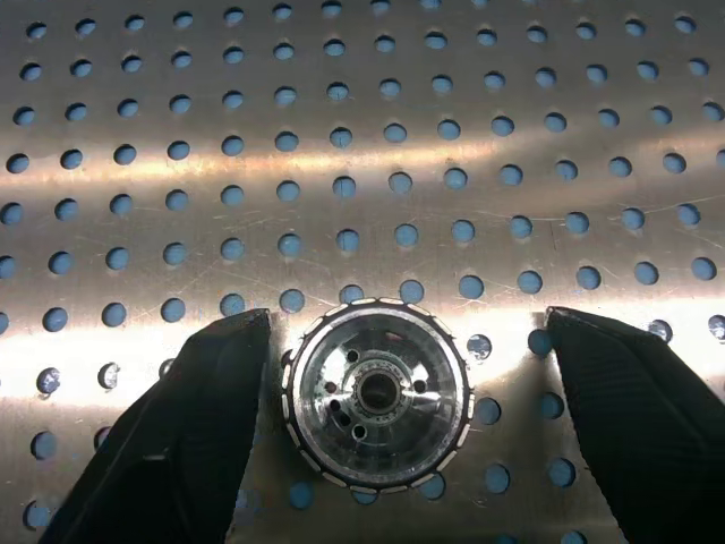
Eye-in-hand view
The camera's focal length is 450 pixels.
Comparing the point at (710, 266) and the point at (657, 54), the smaller distance from the camera belongs to the point at (710, 266).
In the real scene, the point at (434, 390) and the point at (42, 400) are separated by 10 cm, point to point.
Looking through the camera, the point at (364, 515) is about 11 cm away.
The estimated depth of the point at (434, 390) from the camera is 10 cm.
From the lens, the point at (42, 400) is about 11 cm away.
